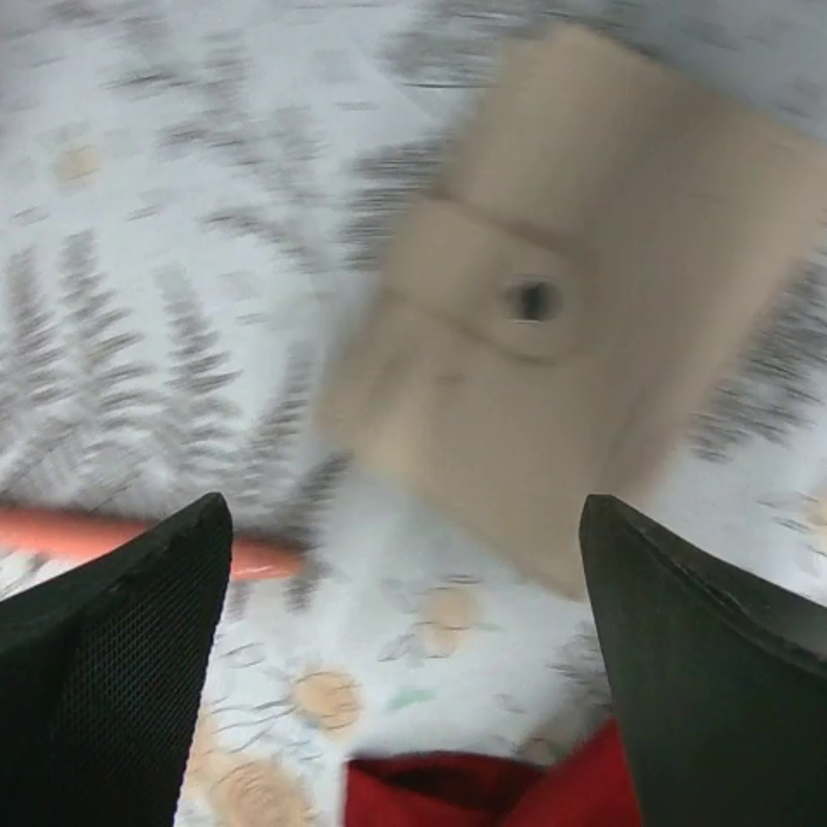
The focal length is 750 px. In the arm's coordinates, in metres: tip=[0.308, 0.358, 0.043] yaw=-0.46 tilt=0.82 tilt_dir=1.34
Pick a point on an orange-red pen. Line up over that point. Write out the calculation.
Orange-red pen: at (62, 534)
Where the gripper would land: (433, 493)
Gap right in the image ~ -0.111 m
Gap up in the image ~ -0.018 m
Image right, in the arm's axes = (cos(yaw), sin(yaw)) = (cos(-0.46), sin(-0.46)) = (0.896, -0.444)
Image up, in the arm's axes = (-sin(yaw), cos(yaw)) = (0.444, 0.896)
Move = gap right * image right + gap up * image up = -0.111 * (0.896, -0.444) + (-0.018) * (0.444, 0.896) = (-0.107, 0.033) m
Target = tip + move = (0.308, 0.358) + (-0.107, 0.033) = (0.201, 0.391) m
Length of the move = sqrt((-0.107)**2 + 0.033**2) = 0.112 m
Lined up before moving (within 0.02 m)? 0.112 >= 0.02, so no
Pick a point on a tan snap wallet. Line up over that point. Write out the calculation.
Tan snap wallet: at (605, 240)
Where the gripper would land: (433, 493)
Gap right in the image ~ 0.038 m
Gap up in the image ~ 0.054 m
Image right, in the arm's axes = (cos(yaw), sin(yaw)) = (cos(-0.46), sin(-0.46)) = (0.896, -0.444)
Image up, in the arm's axes = (-sin(yaw), cos(yaw)) = (0.444, 0.896)
Move = gap right * image right + gap up * image up = 0.038 * (0.896, -0.444) + 0.054 * (0.444, 0.896) = (0.058, 0.032) m
Target = tip + move = (0.308, 0.358) + (0.058, 0.032) = (0.366, 0.390) m
Length of the move = sqrt(0.058**2 + 0.032**2) = 0.066 m
Lined up before moving (within 0.02 m)? 0.066 >= 0.02, so no
